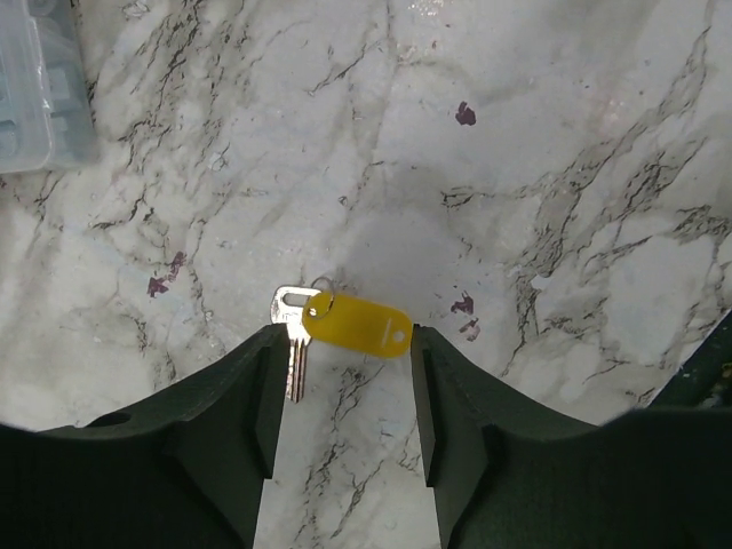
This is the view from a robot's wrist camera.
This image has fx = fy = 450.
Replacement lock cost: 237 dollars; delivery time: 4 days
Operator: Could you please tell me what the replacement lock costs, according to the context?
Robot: 237 dollars
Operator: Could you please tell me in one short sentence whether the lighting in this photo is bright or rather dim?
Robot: The lighting is rather dim and soft.
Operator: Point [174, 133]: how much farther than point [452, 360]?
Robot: The distance from the camera to point [174, 133] exceeds that to point [452, 360] by 0.08 m.
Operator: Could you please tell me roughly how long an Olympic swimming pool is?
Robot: 50 metres
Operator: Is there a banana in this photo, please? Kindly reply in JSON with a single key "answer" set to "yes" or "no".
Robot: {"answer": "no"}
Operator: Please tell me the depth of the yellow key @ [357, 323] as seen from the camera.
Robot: The distance between the camera and the yellow key @ [357, 323] comes out to 0.19 m.
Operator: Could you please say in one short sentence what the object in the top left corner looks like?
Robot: It looks like a translucent, pale blue plastic container.
